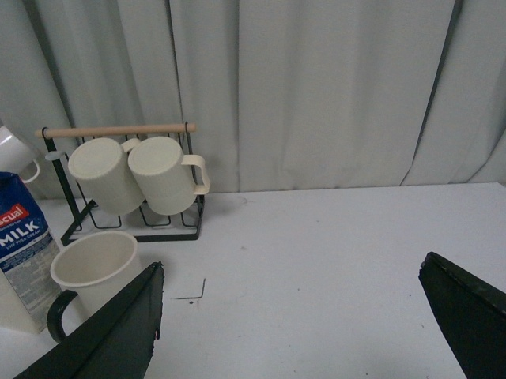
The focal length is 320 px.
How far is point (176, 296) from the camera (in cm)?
42.2
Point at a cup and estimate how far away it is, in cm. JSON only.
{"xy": [159, 165], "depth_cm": 42.1}
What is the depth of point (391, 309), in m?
0.395
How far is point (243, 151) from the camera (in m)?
0.582
